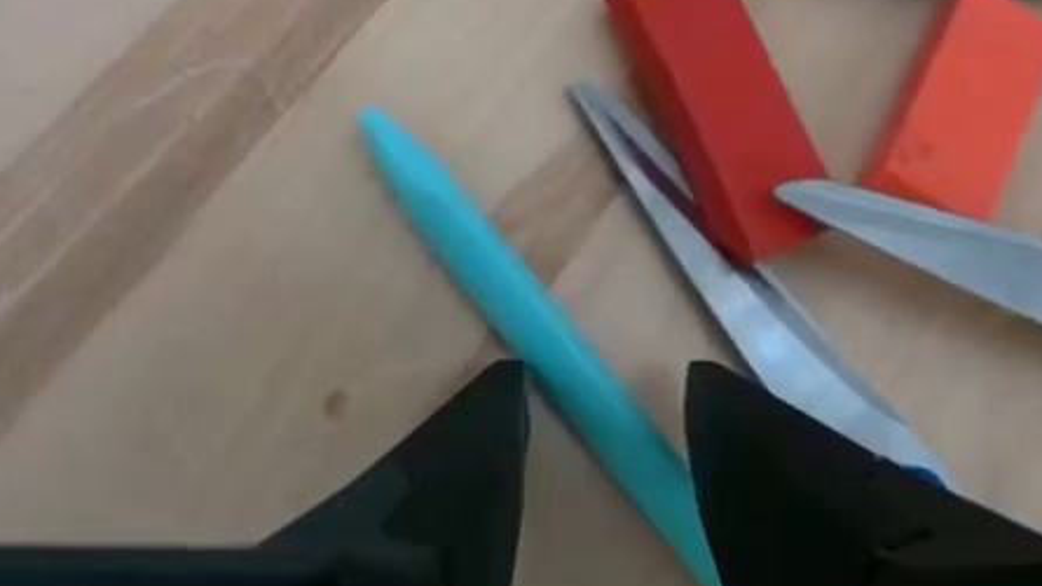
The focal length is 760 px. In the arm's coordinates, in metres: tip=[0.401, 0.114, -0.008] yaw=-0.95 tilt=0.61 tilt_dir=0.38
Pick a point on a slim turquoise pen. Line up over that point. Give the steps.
Slim turquoise pen: pixel (560, 350)
Spot straight below the gripper: (602, 388)
Gap right in the picture ~ -0.007 m
Gap up in the picture ~ 0.005 m
Picture right, in the arm's axes = (cos(yaw), sin(yaw)) = (cos(-0.95), sin(-0.95)) = (0.582, -0.813)
Picture up, in the arm's axes = (-sin(yaw), cos(yaw)) = (0.813, 0.582)
Move = gap right * picture right + gap up * picture up = -0.007 * (0.582, -0.813) + 0.005 * (0.813, 0.582) = (0.000, 0.009) m
Target = tip + move = (0.401, 0.114) + (0.000, 0.009) = (0.401, 0.123) m
Length of the move = sqrt(0.000**2 + 0.009**2) = 0.009 m
Lined up to begin with (within 0.02 m)? 0.009 < 0.02, so yes
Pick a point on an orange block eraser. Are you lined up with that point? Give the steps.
Orange block eraser: pixel (970, 99)
Spot straight below the gripper: (602, 388)
Gap right in the picture ~ 0.064 m
Gap up in the picture ~ 0.048 m
Picture right, in the arm's axes = (cos(yaw), sin(yaw)) = (cos(-0.95), sin(-0.95)) = (0.582, -0.813)
Picture up, in the arm's axes = (-sin(yaw), cos(yaw)) = (0.813, 0.582)
Move = gap right * picture right + gap up * picture up = 0.064 * (0.582, -0.813) + 0.048 * (0.813, 0.582) = (0.076, -0.024) m
Target = tip + move = (0.401, 0.114) + (0.076, -0.024) = (0.477, 0.090) m
Length of the move = sqrt(0.076**2 + (-0.024)**2) = 0.080 m
Lined up (within 0.02 m)? 0.080 >= 0.02, so no
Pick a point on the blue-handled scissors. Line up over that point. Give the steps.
Blue-handled scissors: pixel (736, 280)
Spot straight below the gripper: (602, 388)
Gap right in the picture ~ 0.021 m
Gap up in the picture ~ 0.016 m
Picture right, in the arm's axes = (cos(yaw), sin(yaw)) = (cos(-0.95), sin(-0.95)) = (0.582, -0.813)
Picture up, in the arm's axes = (-sin(yaw), cos(yaw)) = (0.813, 0.582)
Move = gap right * picture right + gap up * picture up = 0.021 * (0.582, -0.813) + 0.016 * (0.813, 0.582) = (0.025, -0.008) m
Target = tip + move = (0.401, 0.114) + (0.025, -0.008) = (0.426, 0.106) m
Length of the move = sqrt(0.025**2 + (-0.008)**2) = 0.026 m
Lined up to begin with (within 0.02 m)? 0.026 >= 0.02, so no
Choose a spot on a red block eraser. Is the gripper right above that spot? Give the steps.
Red block eraser: pixel (717, 101)
Spot straight below the gripper: (602, 388)
Gap right in the picture ~ 0.017 m
Gap up in the picture ~ 0.042 m
Picture right, in the arm's axes = (cos(yaw), sin(yaw)) = (cos(-0.95), sin(-0.95)) = (0.582, -0.813)
Picture up, in the arm's axes = (-sin(yaw), cos(yaw)) = (0.813, 0.582)
Move = gap right * picture right + gap up * picture up = 0.017 * (0.582, -0.813) + 0.042 * (0.813, 0.582) = (0.044, 0.011) m
Target = tip + move = (0.401, 0.114) + (0.044, 0.011) = (0.445, 0.125) m
Length of the move = sqrt(0.044**2 + 0.011**2) = 0.045 m
Lined up (within 0.02 m)? 0.045 >= 0.02, so no
